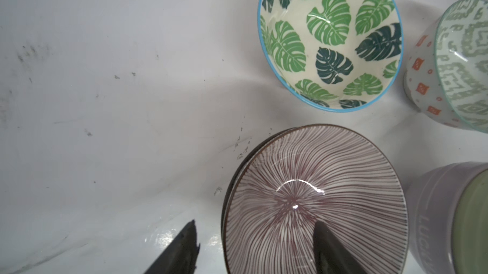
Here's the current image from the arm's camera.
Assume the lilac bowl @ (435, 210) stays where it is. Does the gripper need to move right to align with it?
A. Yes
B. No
A. Yes
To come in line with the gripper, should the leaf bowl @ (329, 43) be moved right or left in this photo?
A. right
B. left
B. left
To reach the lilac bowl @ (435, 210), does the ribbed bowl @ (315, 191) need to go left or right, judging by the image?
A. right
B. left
A. right
